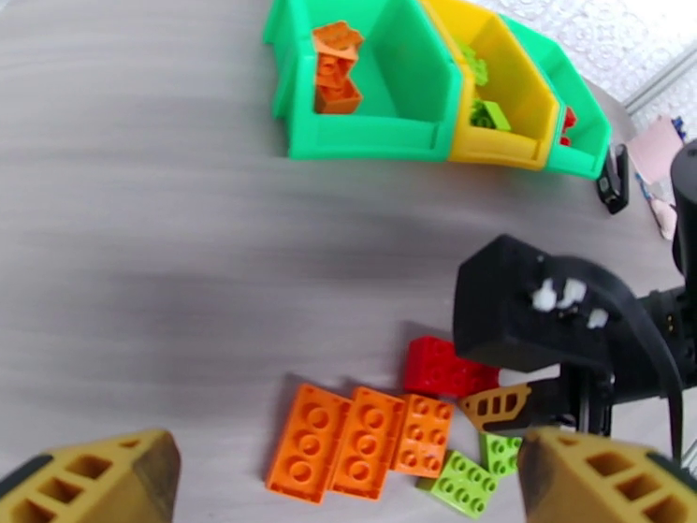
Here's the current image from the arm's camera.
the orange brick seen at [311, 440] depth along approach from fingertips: 0.08 m.
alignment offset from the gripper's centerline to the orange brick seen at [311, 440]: 0.02 m to the left, 0.09 m down.
